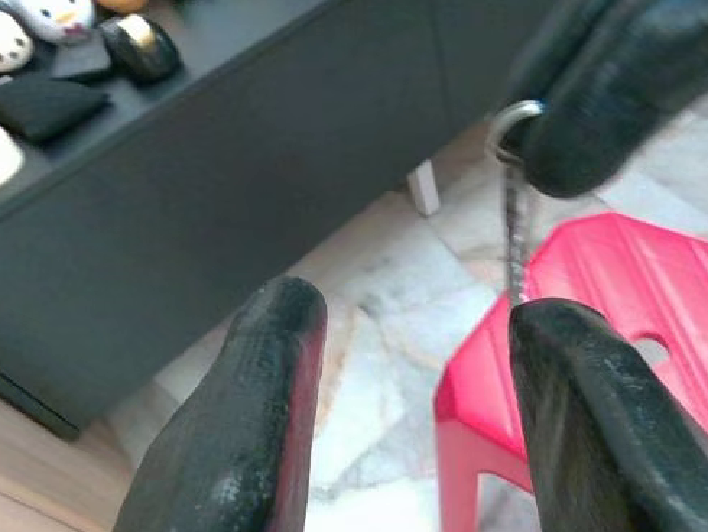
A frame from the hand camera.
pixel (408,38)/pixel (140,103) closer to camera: pixel (140,103)
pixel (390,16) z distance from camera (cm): 81.4
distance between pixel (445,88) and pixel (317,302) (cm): 90.0
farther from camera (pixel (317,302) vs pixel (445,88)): pixel (445,88)
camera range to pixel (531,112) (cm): 10.4
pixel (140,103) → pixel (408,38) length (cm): 39.1
